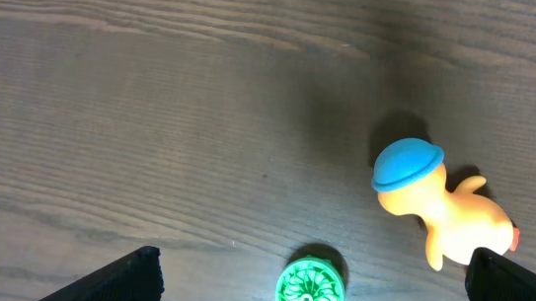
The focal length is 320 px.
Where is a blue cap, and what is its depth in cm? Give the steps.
Location: (411, 157)
Opposite edges: (373, 177), (436, 146)
Apparent size = √((436 − 373)² + (177 − 146)²) = 70 px
Real size ≈ 4.7 cm
Depth = focal length × real size ÷ apparent size = 320 × 4.7 ÷ 70 = 21.5 cm
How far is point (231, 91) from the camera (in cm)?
29.1
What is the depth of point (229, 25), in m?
0.301
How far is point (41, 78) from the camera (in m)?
0.320
